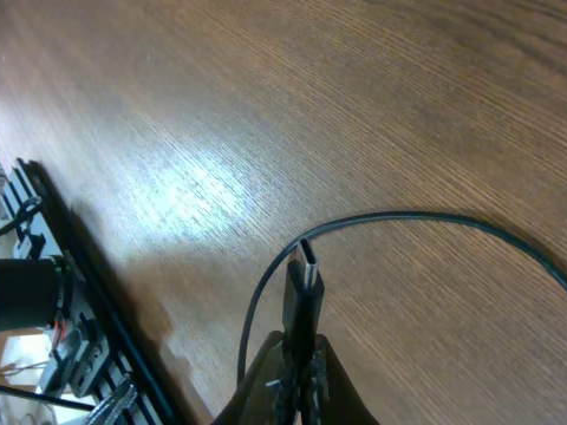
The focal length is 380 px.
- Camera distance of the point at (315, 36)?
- 26.2 cm
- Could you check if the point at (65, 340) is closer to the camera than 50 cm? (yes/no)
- Yes
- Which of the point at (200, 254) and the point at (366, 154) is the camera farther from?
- The point at (200, 254)
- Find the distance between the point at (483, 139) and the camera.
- 19.4 cm
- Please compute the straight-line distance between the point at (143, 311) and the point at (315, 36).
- 26.5 cm
